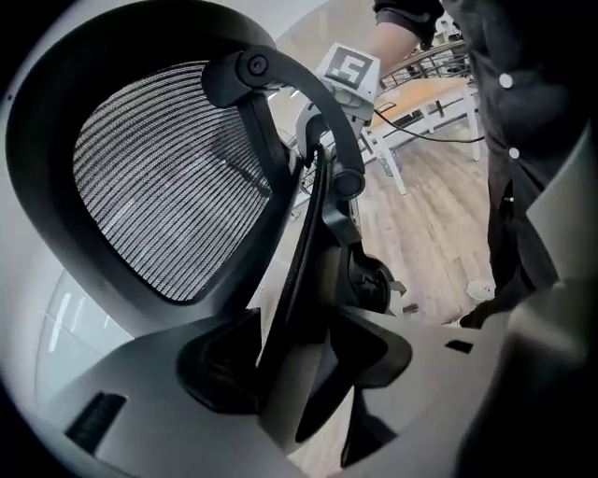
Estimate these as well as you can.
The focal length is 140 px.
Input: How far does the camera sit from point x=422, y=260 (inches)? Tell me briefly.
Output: Roughly 28.8 in from the viewpoint.
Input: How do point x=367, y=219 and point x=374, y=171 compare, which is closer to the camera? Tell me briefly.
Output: Looks like point x=367, y=219.
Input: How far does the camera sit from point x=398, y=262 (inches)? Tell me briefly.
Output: Roughly 33.2 in from the viewpoint.
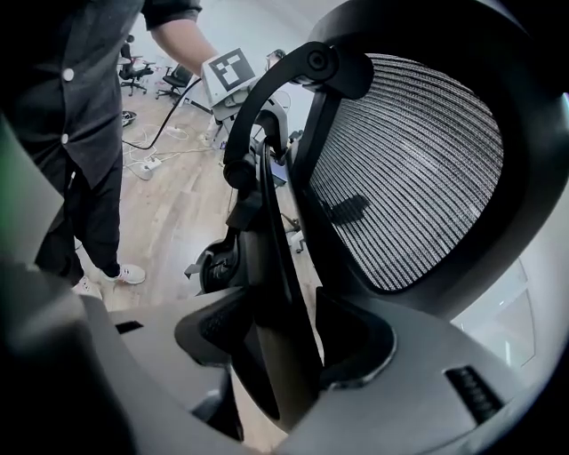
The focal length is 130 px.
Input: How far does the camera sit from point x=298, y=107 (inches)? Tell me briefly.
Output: Roughly 92.7 in from the viewpoint.
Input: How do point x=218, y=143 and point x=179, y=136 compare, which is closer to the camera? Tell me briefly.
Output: Looks like point x=179, y=136.
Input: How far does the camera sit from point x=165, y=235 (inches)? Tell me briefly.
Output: Roughly 29.2 in from the viewpoint.
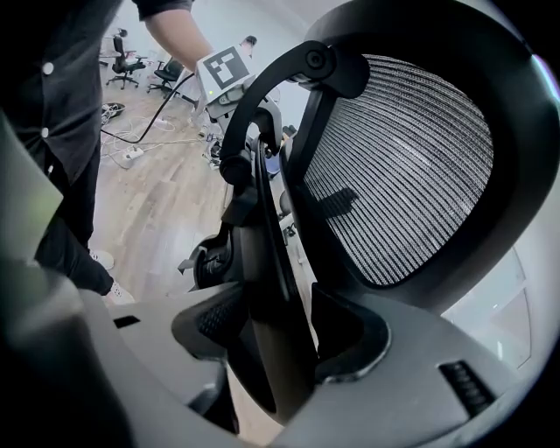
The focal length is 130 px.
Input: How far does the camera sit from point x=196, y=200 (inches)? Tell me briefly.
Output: Roughly 41.4 in from the viewpoint.
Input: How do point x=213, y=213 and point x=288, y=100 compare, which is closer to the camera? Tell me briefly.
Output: Looks like point x=213, y=213.
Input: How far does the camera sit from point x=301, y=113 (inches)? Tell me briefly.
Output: Roughly 97.5 in from the viewpoint.
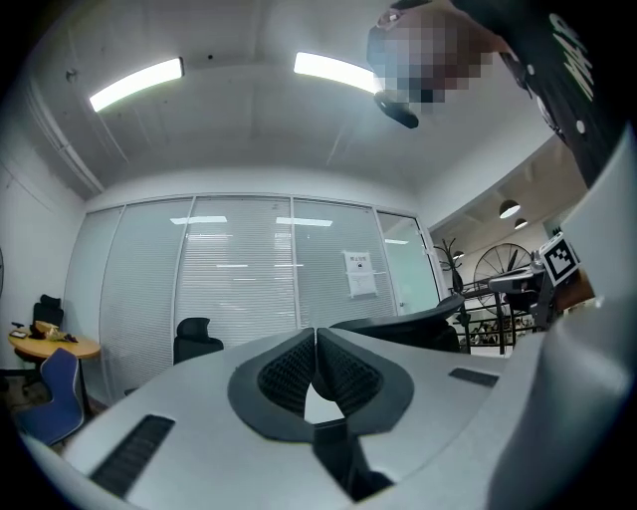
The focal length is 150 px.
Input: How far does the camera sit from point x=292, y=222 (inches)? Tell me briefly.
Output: Roughly 55.3 in from the viewpoint.
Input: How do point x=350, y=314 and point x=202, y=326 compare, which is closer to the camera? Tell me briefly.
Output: Looks like point x=202, y=326.
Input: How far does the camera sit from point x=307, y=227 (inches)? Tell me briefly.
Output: Roughly 56.2 in from the viewpoint.
